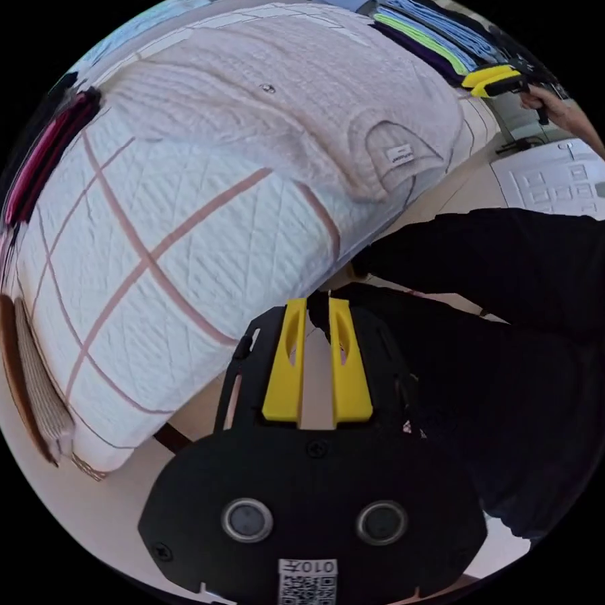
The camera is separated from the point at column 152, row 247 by 168 mm.
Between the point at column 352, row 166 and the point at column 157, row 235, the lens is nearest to the point at column 157, row 235.
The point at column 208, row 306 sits 199 mm from the camera.
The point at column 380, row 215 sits 269 mm from the camera.
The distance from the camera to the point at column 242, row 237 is 193 mm.
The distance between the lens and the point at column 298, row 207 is 201 mm.
